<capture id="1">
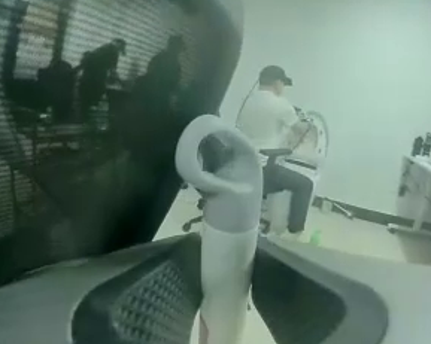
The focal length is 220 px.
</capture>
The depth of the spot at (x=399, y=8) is 1.44 m.
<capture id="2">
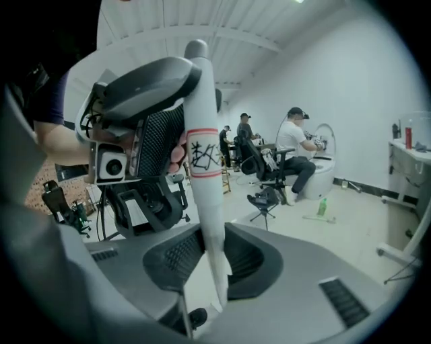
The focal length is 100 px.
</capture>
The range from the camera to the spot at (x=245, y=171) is 1.81 m.
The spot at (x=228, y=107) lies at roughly 3.89 m from the camera.
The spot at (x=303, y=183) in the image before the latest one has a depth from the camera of 1.65 m.
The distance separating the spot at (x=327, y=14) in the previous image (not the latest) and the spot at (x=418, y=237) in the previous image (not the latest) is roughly 2.50 m.
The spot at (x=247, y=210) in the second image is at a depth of 1.31 m.
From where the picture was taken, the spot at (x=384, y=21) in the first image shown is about 1.57 m away.
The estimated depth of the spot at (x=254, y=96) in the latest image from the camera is 2.39 m.
